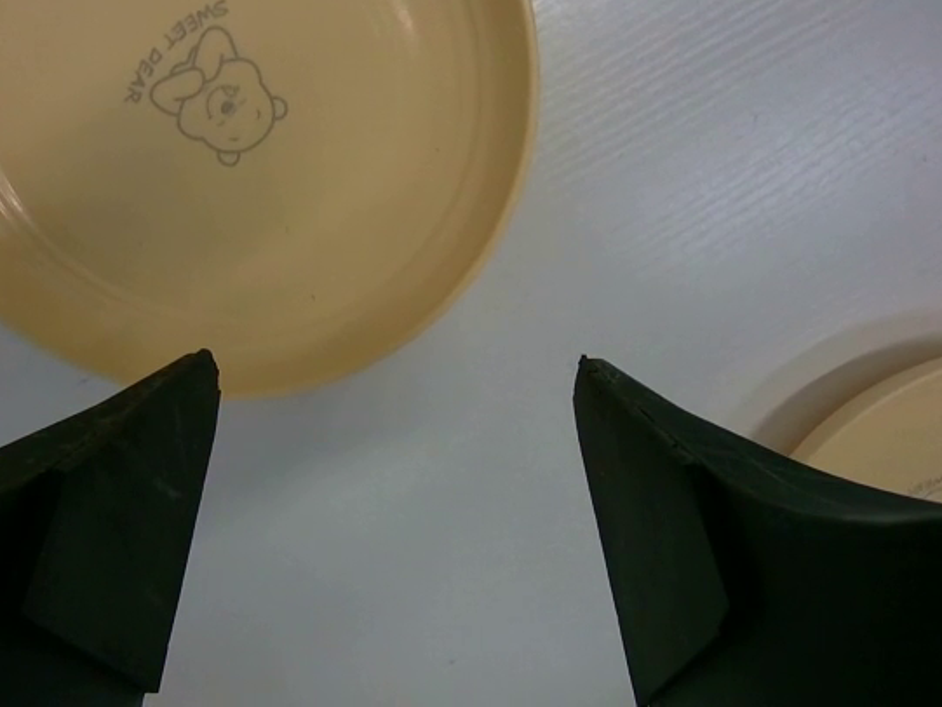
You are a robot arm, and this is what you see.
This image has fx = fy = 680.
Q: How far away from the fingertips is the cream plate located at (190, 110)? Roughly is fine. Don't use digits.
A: thirteen centimetres
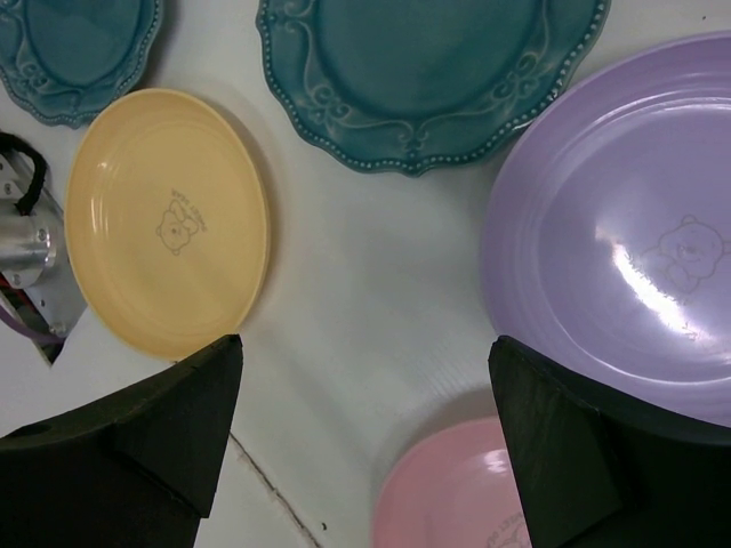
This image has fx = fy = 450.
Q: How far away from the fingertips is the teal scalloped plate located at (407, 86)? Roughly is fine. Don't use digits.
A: eighteen centimetres
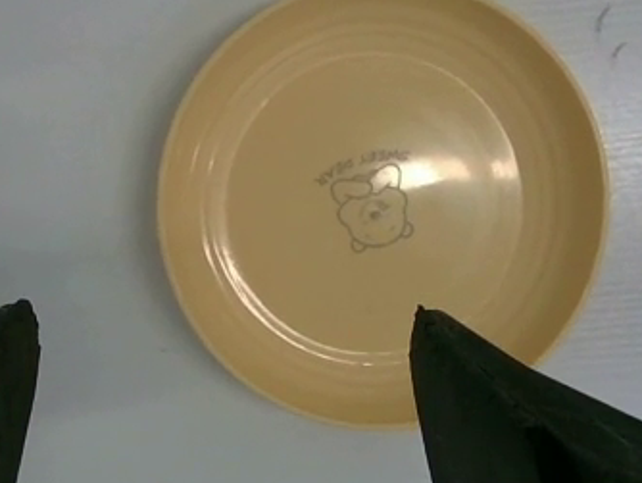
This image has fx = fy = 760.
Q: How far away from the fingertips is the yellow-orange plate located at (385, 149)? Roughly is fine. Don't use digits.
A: twenty-one centimetres
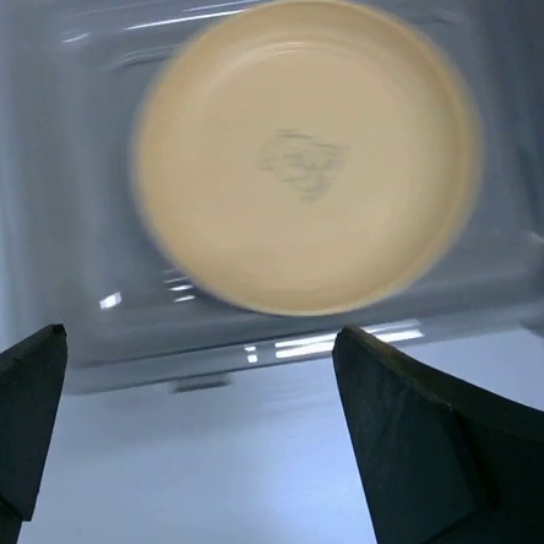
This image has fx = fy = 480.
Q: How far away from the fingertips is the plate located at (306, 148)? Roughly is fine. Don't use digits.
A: twenty centimetres
